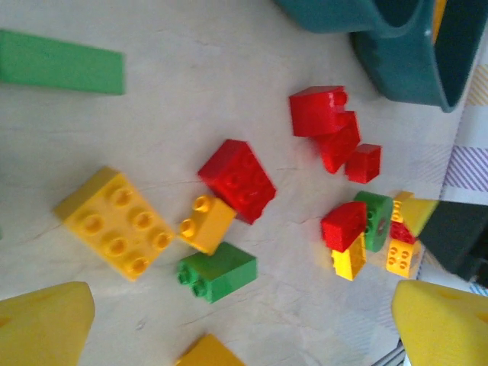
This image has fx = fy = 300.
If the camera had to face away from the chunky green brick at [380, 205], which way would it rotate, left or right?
left
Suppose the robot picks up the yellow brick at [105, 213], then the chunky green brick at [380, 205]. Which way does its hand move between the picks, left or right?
right
